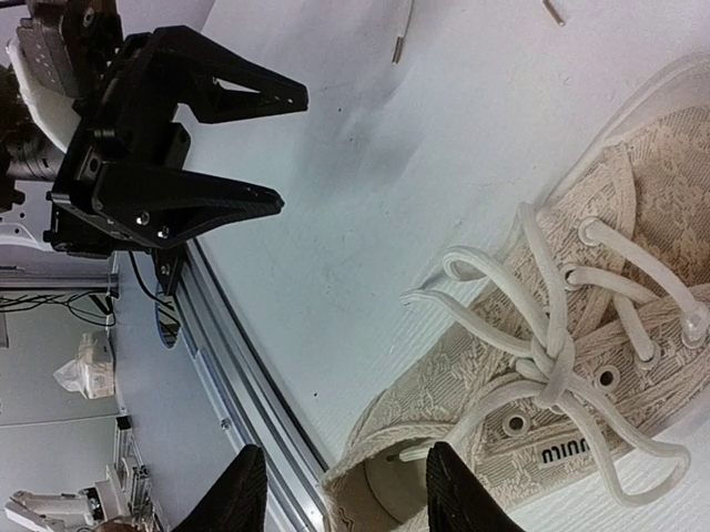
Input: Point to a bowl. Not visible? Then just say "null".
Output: null
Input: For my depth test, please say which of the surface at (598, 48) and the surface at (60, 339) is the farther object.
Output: the surface at (60, 339)
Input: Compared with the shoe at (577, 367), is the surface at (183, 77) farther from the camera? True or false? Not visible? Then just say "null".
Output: true
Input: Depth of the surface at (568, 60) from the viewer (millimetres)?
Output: 143 mm
